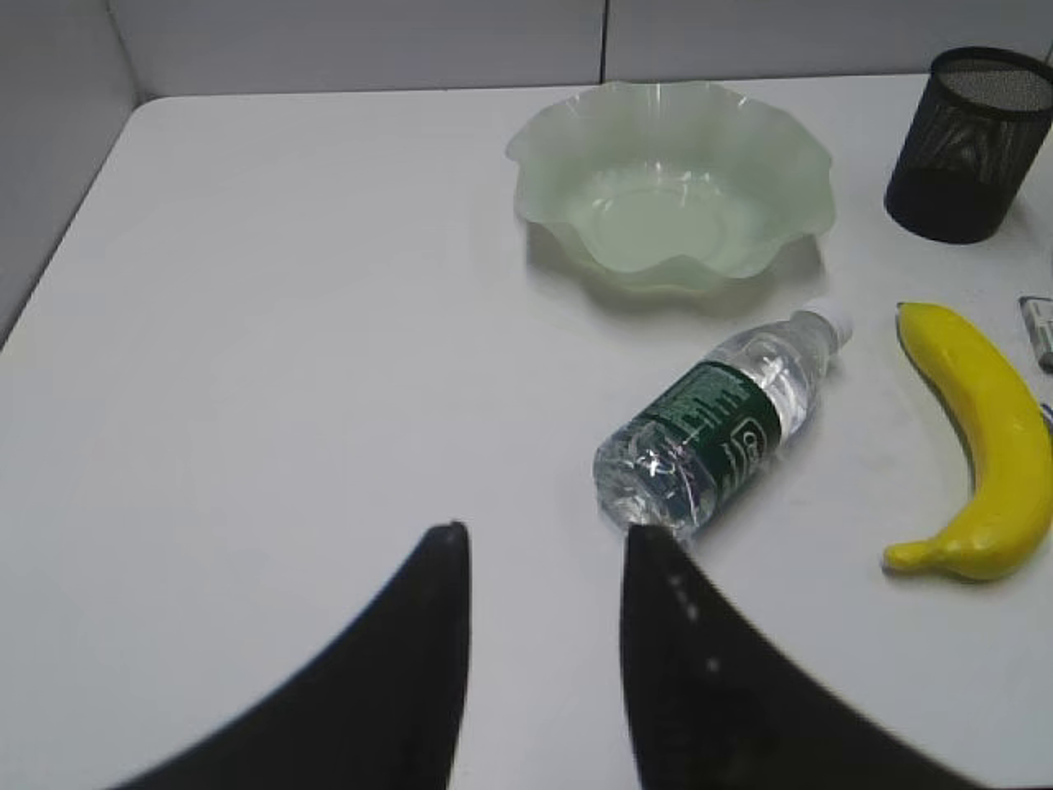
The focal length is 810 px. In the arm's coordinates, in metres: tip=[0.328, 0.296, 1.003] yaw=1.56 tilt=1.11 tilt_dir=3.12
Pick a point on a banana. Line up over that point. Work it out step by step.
Banana: pixel (988, 435)
Going straight down, the gripper lands: below the image
Gap right in the image ≈ 0.228 m
Gap up in the image ≈ 0.194 m
Image right, in the arm's axes = (cos(yaw), sin(yaw)) = (cos(1.56), sin(1.56)) = (0.011, 1.000)
Image up, in the arm's axes = (-sin(yaw), cos(yaw)) = (-1.000, 0.011)
Move = gap right · image right + gap up · image up = 0.228 · (0.011, 1.000) + 0.194 · (-1.000, 0.011) = (-0.191, 0.230) m
Target = tip + move = (0.328, 0.296) + (-0.191, 0.230) = (0.137, 0.526) m
Distance to move = √((-0.191)² + 0.230²) = 0.299 m
Lined up to begin with (within 0.02 m)? 0.299 ≥ 0.02, so no
